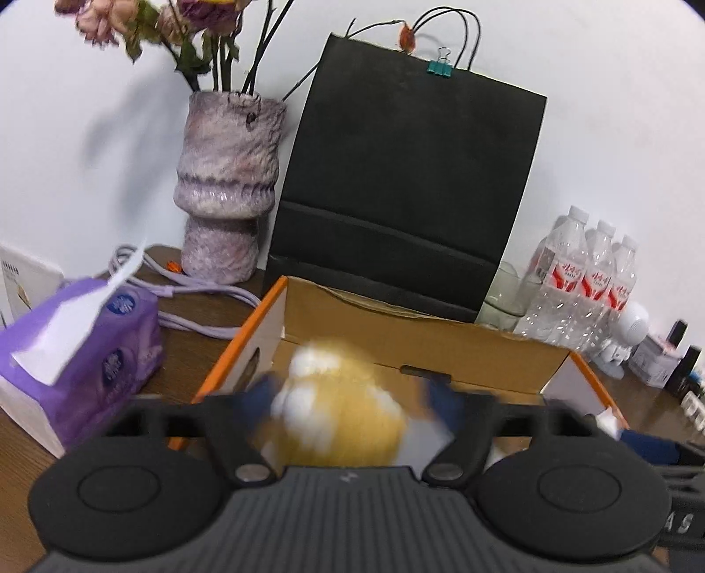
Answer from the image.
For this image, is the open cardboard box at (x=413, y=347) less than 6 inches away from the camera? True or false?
false

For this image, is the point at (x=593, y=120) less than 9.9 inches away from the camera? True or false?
false

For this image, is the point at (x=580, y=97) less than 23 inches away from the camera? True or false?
true

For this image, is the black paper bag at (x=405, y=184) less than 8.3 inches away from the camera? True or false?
false

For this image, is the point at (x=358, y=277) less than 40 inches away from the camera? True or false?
true

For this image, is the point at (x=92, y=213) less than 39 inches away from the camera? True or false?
true

